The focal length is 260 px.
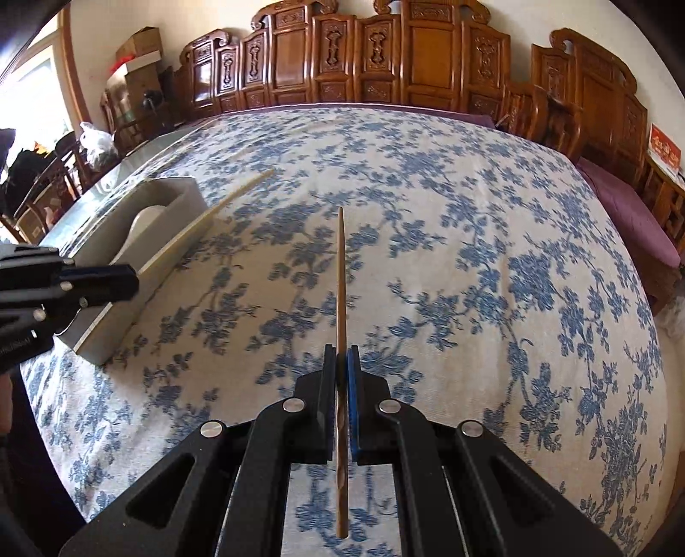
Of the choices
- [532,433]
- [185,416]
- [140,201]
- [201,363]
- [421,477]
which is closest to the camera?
[421,477]

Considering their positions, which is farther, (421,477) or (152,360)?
(152,360)

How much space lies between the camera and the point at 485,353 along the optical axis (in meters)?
0.15

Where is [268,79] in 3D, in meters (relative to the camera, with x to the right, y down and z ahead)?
(-0.397, -1.141, 1.061)

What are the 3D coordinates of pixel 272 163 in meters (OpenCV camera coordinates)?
(-0.096, -0.177, 0.332)

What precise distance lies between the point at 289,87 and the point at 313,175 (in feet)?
3.99

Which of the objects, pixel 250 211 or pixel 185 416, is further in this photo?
pixel 250 211

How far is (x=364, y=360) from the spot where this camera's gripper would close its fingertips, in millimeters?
27

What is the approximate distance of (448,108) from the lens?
0.88 metres

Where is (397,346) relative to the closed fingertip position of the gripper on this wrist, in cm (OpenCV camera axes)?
(3.3, -0.2, 2.7)

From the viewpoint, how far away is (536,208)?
0.788ft

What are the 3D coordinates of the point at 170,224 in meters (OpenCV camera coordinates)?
(-0.156, -0.059, 0.199)

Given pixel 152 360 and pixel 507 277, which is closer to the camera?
pixel 152 360

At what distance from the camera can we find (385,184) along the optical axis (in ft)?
0.90

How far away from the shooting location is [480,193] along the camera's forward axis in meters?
0.26

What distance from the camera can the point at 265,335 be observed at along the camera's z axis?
16.8 centimetres

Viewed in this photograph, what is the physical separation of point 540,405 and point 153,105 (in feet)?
7.13

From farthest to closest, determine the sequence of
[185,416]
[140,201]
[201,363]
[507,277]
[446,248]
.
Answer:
[140,201], [446,248], [507,277], [201,363], [185,416]

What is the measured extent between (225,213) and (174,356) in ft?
0.56

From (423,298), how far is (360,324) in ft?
0.16

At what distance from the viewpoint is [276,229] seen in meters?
0.23

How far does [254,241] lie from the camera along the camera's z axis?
0.23m

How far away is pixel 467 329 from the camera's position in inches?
6.23

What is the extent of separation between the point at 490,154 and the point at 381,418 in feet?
1.40

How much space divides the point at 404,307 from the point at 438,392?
6.1 centimetres

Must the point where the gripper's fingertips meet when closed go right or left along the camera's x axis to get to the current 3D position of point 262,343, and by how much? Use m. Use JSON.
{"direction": "left", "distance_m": 0.053}

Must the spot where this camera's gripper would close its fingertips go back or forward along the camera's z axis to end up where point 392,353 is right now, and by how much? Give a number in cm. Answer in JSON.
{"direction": "forward", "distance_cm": 2.5}
